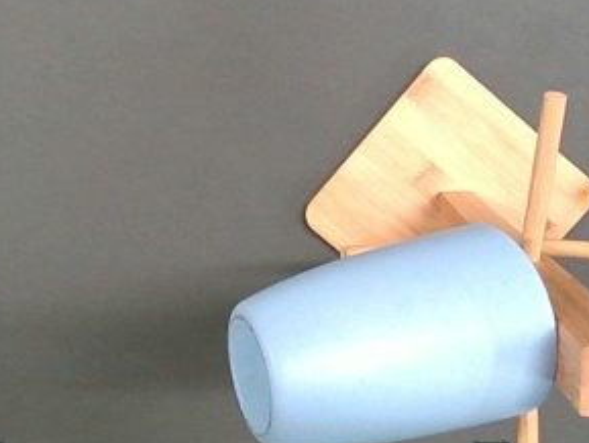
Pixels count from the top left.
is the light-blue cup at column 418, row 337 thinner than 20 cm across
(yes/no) yes
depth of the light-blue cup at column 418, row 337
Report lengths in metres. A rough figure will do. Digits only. 0.29
